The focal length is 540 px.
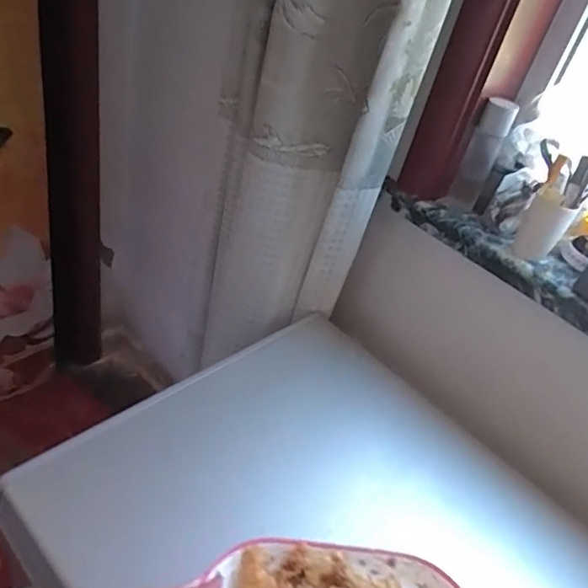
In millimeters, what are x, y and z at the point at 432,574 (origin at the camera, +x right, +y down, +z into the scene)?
(138, 280, 543)

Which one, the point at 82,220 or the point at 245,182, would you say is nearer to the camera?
the point at 245,182

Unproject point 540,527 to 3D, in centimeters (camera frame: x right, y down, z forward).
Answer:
(41.0, 38.9, 90.5)

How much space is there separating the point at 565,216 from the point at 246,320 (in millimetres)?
577

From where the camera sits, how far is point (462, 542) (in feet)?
3.035

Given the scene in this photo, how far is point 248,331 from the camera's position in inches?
41.57

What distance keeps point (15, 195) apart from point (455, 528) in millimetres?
1208

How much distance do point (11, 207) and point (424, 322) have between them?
1022 millimetres

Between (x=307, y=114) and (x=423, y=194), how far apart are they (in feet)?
0.806

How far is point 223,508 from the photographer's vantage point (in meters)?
0.853

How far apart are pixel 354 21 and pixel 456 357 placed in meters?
0.552

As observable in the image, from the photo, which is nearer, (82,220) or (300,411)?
(300,411)

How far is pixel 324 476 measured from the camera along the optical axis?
3.012 feet

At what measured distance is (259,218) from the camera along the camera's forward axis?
0.904 m

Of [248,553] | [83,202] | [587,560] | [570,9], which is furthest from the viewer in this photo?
[83,202]

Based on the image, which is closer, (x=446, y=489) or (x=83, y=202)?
(x=446, y=489)

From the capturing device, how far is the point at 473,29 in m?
0.748

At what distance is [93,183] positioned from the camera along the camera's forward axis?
138.9 centimetres

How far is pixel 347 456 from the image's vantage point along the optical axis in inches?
36.57

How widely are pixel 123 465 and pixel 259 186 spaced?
0.460m

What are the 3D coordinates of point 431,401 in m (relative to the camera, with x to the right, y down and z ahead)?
(0.244, 0.191, 0.966)

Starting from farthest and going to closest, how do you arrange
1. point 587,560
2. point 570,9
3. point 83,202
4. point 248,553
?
point 83,202, point 587,560, point 570,9, point 248,553

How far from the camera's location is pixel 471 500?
0.929 metres
